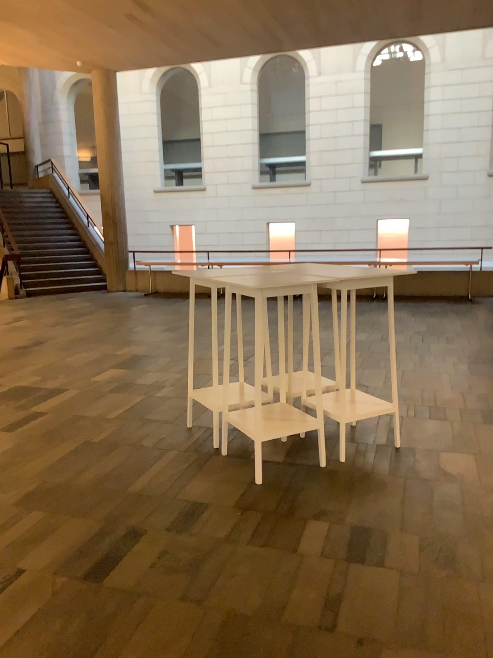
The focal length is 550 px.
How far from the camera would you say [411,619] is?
6.83 ft

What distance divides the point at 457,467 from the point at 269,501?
3.90 feet

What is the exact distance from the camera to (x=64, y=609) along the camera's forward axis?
2162mm

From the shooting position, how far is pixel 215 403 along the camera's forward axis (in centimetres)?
363

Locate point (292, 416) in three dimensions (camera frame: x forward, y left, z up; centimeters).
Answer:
(346, -30, -60)

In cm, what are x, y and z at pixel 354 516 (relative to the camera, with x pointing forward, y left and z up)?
(281, -56, -100)

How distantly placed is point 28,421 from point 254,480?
79.6 inches

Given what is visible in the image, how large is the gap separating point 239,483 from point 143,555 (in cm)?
84

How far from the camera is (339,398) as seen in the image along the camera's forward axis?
12.0 ft

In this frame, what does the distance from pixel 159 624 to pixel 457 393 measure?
3303 mm

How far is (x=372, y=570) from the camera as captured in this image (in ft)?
7.77

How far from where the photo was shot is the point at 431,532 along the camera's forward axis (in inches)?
104

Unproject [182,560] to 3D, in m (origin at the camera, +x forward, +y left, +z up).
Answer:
(2.47, 0.29, -1.08)

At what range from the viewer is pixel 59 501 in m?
3.03

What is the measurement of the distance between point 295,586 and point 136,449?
172cm

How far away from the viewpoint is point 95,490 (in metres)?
3.13

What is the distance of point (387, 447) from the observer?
3631mm
